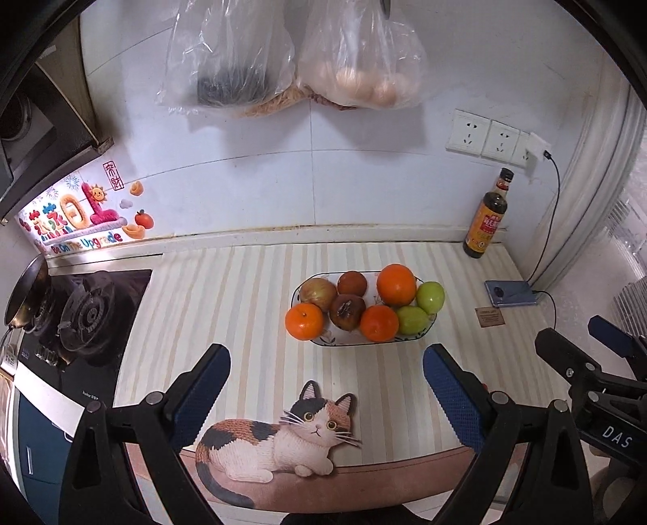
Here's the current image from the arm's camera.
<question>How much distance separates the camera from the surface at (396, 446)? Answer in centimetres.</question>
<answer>30.6 cm</answer>
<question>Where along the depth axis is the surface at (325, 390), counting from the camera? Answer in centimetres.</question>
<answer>37.2 cm</answer>
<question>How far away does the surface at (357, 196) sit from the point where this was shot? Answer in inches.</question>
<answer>19.6 in</answer>
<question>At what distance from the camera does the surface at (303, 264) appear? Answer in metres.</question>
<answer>0.541 m</answer>
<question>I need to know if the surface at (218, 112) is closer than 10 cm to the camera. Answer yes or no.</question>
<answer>No</answer>
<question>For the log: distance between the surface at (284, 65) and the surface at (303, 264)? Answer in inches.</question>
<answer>15.6 in</answer>
